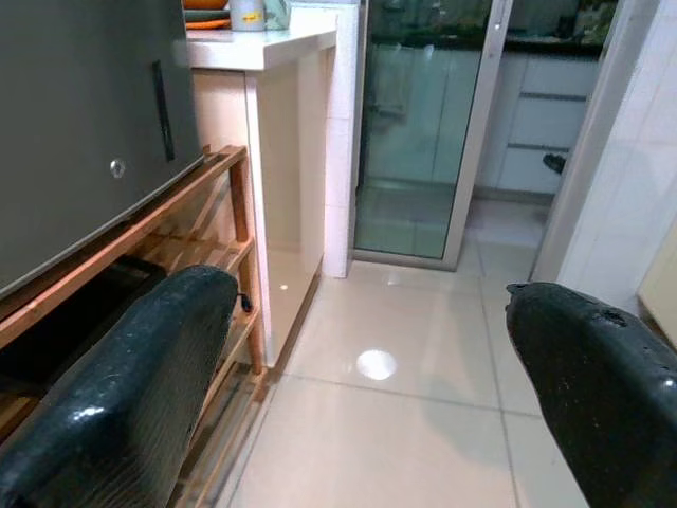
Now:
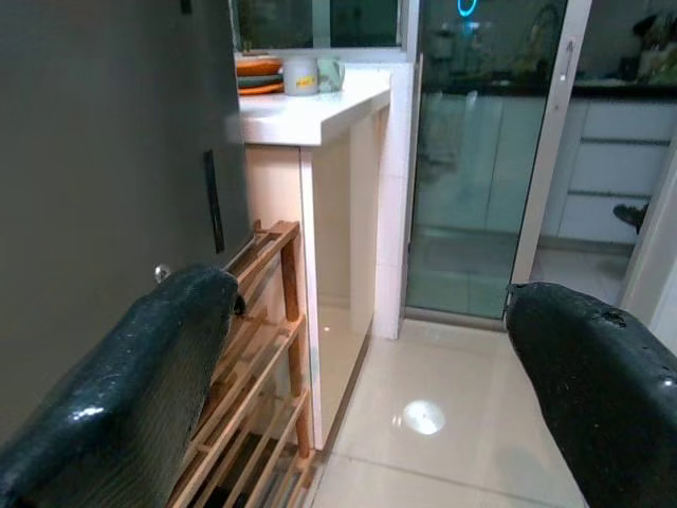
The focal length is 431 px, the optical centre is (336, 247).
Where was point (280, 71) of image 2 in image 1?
[227, 7]
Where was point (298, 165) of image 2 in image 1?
[244, 90]
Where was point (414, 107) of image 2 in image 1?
[359, 50]
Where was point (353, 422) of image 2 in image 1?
[303, 349]
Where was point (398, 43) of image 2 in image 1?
out of view
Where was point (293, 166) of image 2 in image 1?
[239, 91]
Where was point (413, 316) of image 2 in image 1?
[361, 258]
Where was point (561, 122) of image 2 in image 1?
[497, 71]
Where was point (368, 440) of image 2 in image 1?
[317, 363]
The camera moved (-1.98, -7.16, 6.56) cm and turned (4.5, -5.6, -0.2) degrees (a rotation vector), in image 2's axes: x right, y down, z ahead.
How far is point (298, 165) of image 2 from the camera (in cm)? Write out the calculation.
In image 1: (244, 90)
Lens distortion: small
Corrected for the turn = (244, 90) rotated by (-4.5, 5.6, 0.2) degrees = (289, 129)
Parallax in y = 129 - 165 = -36 px
Pixels from centre = 129 - 247 = -118 px
Depth = (focal length * move down - pixels from centre * move ahead) / parallax = (431 * (-7.16) - (-118) * 6.56) / (-36) = (-3085.96 - (-774.08)) / (-36) = -2311.88 / (-36) = 64.2 cm
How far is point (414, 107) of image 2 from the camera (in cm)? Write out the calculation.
In image 1: (359, 50)
Lens distortion: small
Corrected for the turn = (359, 50) rotated by (-4.5, 5.6, 0.2) degrees = (401, 88)
Parallax in y = 88 - 107 = -19 px
Pixels from centre = 88 - 247 = -159 px
Depth = (focal length * move down - pixels from centre * move ahead) / parallax = (431 * (-7.16) - (-159) * 6.56) / (-19) = (-3085.96 - (-1043.04)) / (-19) = -2042.92 / (-19) = 107.5 cm
